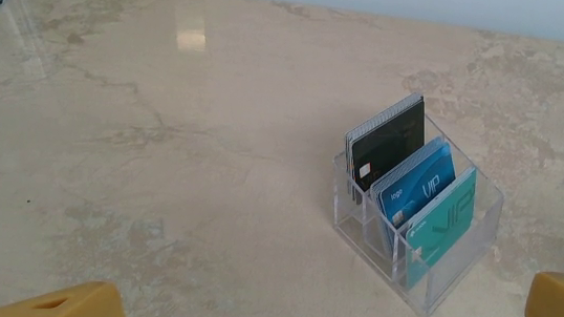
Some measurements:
For lining up with the card holder at (419, 278), which lateral direction is correct for the gripper?
Right
In screen terms, is the card holder at (419, 278) up or down from the teal card at (438, 226)?
Down
In this photo, is the gripper on the right or the left side of the teal card at (438, 226)?
Left
After the gripper moves 40 cm in its pointing direction, are the fingertips beyond the point level with the teal card at (438, 226)? Write 1 for yes and 0 for no.
1
